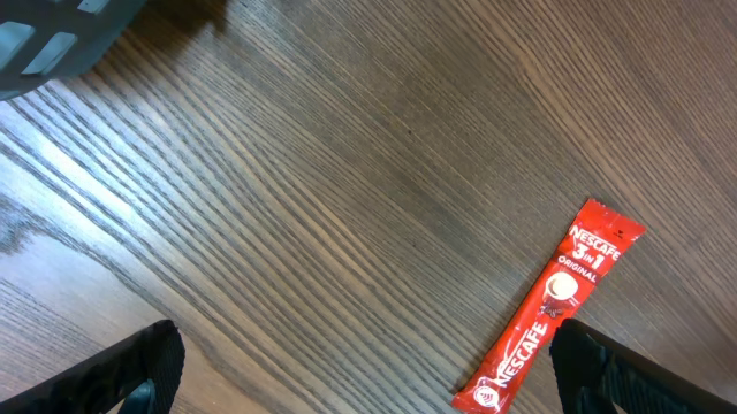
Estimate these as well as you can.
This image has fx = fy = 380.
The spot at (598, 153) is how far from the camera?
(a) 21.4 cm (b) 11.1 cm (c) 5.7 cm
(a)
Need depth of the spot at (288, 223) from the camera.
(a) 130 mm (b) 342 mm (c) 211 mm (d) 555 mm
(c)
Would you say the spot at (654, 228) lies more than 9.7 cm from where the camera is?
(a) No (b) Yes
(b)
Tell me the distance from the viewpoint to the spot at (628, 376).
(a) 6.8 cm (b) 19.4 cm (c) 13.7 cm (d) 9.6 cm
(a)
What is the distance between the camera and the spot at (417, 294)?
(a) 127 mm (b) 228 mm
(b)
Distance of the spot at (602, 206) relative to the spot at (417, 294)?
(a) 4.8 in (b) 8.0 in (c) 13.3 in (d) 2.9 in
(a)
